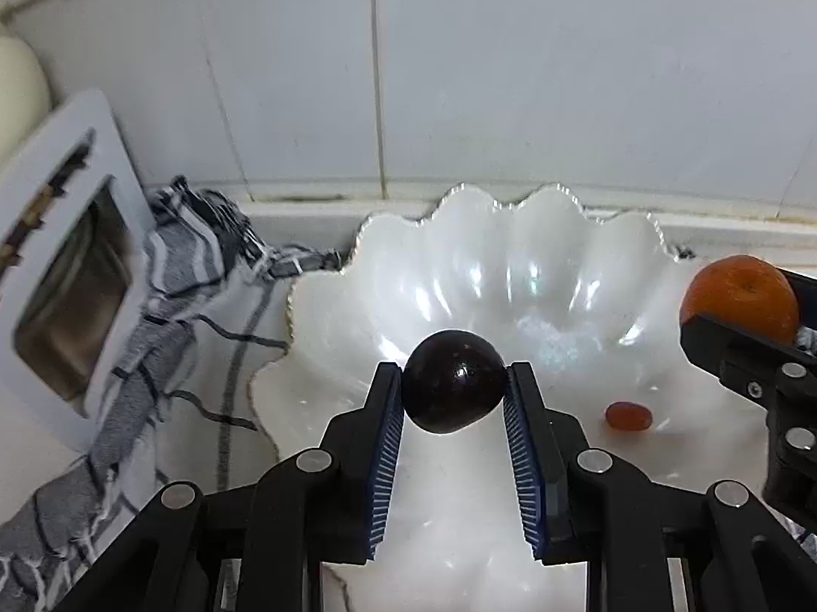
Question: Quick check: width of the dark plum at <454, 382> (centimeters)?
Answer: ~2.9 centimeters

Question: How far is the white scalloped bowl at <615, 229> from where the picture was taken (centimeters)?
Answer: ~29.7 centimeters

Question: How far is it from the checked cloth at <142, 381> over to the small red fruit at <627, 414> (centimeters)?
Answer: ~29.6 centimeters

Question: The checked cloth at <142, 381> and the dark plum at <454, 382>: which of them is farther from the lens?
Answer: the checked cloth

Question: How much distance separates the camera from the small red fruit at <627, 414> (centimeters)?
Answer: ~24.1 centimeters

